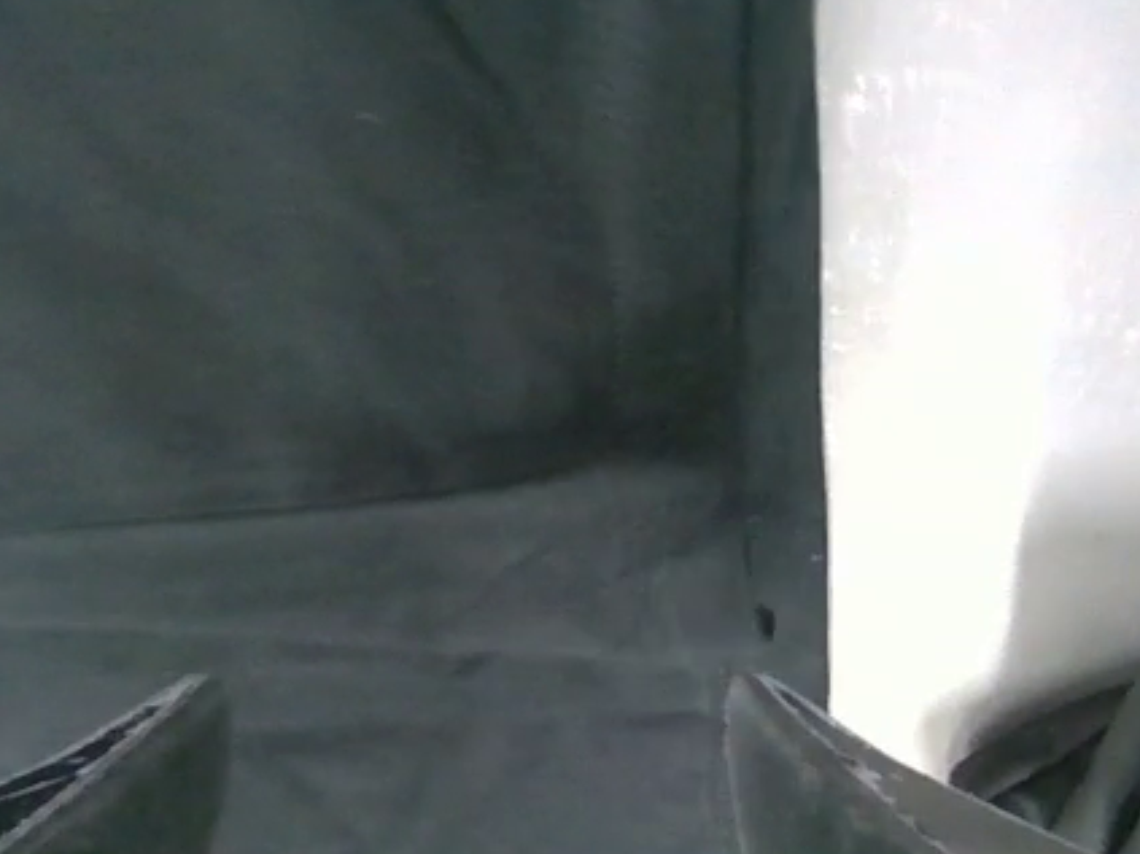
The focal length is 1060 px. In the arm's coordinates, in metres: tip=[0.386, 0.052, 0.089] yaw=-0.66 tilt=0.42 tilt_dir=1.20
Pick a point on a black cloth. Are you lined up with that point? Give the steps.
Black cloth: at (165, 286)
Where the gripper would land: (528, 489)
Gap right in the image ≈ -0.071 m
Gap up in the image ≈ 0.039 m
Image right, in the arm's axes = (cos(yaw), sin(yaw)) = (cos(-0.66), sin(-0.66)) = (0.790, -0.613)
Image up, in the arm's axes = (-sin(yaw), cos(yaw)) = (0.613, 0.790)
Move = gap right · image right + gap up · image up = -0.071 · (0.790, -0.613) + 0.039 · (0.613, 0.790) = (-0.032, 0.074) m
New position = tip + move = (0.386, 0.052) + (-0.032, 0.074) = (0.354, 0.126) m
Distance to move = √((-0.032)² + 0.074²) = 0.081 m
Lined up (within 0.02 m)? 0.081 ≥ 0.02, so no
